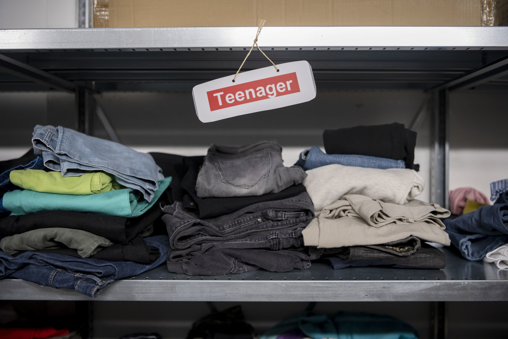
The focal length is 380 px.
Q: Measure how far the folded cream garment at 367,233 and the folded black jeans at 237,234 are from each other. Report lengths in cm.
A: 26.5
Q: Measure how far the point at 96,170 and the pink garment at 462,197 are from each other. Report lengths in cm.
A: 99.9
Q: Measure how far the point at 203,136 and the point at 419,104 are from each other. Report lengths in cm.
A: 68.8
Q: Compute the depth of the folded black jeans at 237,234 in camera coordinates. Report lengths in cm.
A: 78.5
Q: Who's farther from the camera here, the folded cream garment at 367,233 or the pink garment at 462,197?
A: pink garment
